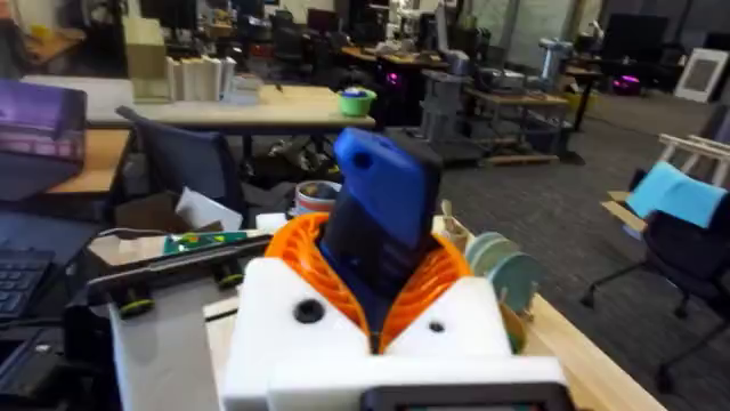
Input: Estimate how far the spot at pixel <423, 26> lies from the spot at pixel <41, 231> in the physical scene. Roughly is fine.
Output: 4.6 m
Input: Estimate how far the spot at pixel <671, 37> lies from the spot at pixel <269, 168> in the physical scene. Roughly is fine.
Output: 6.1 m
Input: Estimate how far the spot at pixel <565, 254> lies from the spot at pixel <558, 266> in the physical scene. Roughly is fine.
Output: 0.2 m
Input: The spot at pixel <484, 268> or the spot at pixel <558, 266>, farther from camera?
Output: the spot at pixel <558, 266>
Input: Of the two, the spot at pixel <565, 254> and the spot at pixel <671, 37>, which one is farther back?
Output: the spot at pixel <671, 37>
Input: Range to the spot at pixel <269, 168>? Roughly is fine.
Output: 2.7 m
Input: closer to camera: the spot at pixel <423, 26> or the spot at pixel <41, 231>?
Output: the spot at pixel <41, 231>
